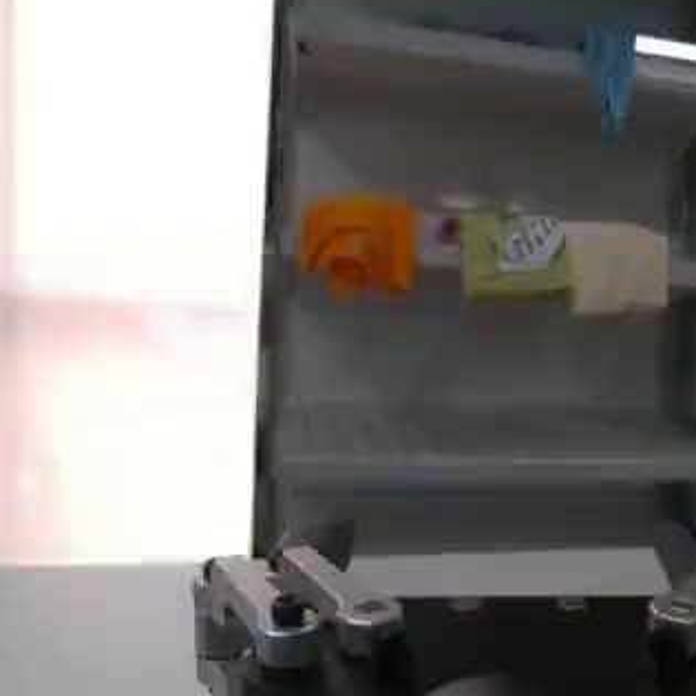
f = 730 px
**Find the true width of the orange garment located at (359, 228). In cm, please. Just the number.**
17.2

**Looking at this photo, what's the depth of the orange garment located at (359, 228) in cm? Just the number.**
113.3

